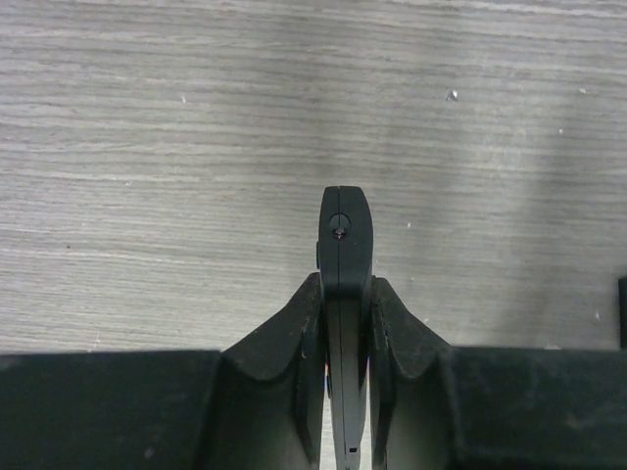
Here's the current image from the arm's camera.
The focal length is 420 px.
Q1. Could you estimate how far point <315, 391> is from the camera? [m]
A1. 0.097 m

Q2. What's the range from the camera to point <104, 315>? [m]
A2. 0.207 m

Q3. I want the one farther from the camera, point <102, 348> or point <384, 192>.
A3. Point <102, 348>

